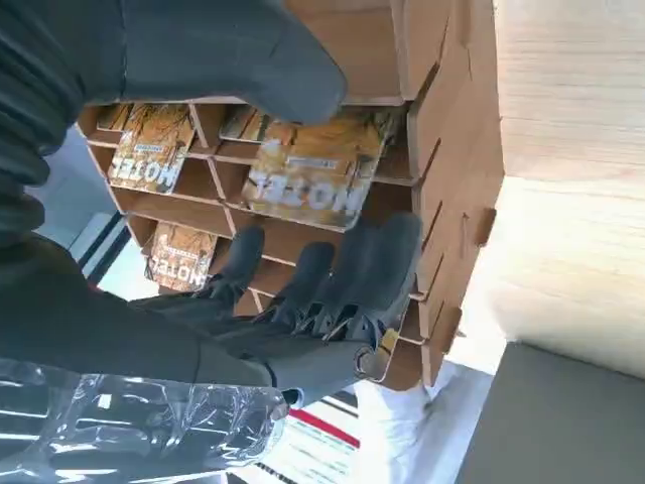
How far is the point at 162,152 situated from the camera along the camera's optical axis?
0.23m

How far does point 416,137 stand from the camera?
5.71 inches

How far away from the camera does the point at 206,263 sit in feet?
0.89

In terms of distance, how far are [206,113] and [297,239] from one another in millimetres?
76

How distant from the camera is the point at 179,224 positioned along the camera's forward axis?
26.5 cm

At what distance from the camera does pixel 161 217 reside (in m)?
0.27

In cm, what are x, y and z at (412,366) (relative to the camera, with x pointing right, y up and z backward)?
(4.5, -6.3, -21.7)

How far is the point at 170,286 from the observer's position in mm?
279

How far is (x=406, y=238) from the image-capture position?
5.95 inches

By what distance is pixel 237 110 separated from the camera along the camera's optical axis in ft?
0.71

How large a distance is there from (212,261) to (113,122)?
0.10 m

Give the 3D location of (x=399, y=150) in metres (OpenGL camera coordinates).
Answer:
(0.029, 0.034, -0.163)
